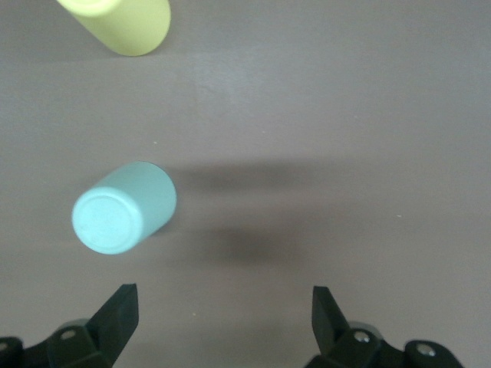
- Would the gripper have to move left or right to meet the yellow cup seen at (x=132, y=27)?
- Left
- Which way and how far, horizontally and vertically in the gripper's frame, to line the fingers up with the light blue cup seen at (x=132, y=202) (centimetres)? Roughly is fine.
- Left by 8 cm and up by 4 cm
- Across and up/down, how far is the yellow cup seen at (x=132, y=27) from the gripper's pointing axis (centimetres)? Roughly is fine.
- Left by 8 cm and up by 18 cm
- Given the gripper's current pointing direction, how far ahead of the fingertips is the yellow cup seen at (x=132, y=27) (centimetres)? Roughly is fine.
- About 9 cm
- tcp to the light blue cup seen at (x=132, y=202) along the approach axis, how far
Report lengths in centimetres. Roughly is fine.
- About 7 cm
